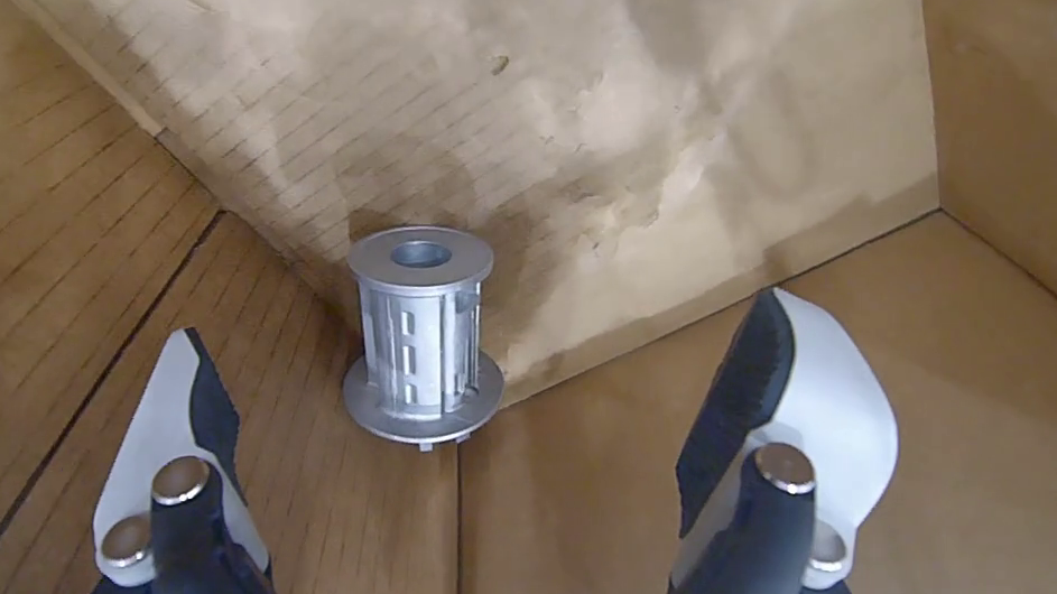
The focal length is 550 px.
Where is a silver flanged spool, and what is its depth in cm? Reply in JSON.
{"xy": [424, 383], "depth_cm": 17.4}
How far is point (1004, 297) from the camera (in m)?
0.162
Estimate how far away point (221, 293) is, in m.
0.166
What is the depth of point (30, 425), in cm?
10.4
